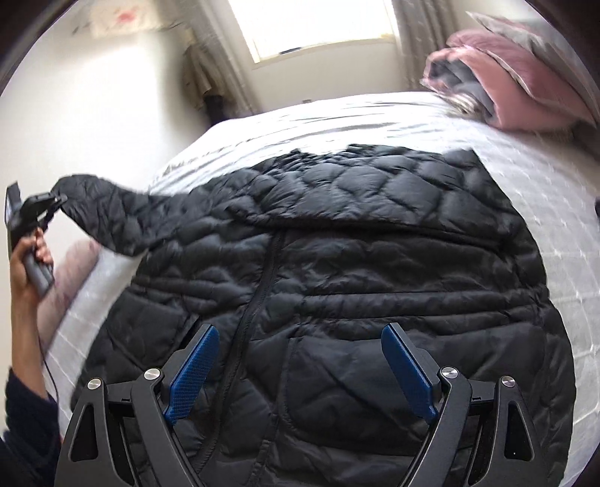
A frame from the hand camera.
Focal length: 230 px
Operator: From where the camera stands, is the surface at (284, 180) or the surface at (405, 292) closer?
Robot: The surface at (405, 292)
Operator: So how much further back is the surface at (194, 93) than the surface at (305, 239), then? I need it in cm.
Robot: ~128.3 cm
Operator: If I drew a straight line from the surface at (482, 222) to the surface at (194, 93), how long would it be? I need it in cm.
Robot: ~232.3 cm
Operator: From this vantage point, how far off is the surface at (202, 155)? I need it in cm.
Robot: ~79.6 cm
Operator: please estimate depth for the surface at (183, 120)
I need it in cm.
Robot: ~165.0 cm
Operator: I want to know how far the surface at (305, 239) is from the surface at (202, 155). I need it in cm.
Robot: ~77.5 cm
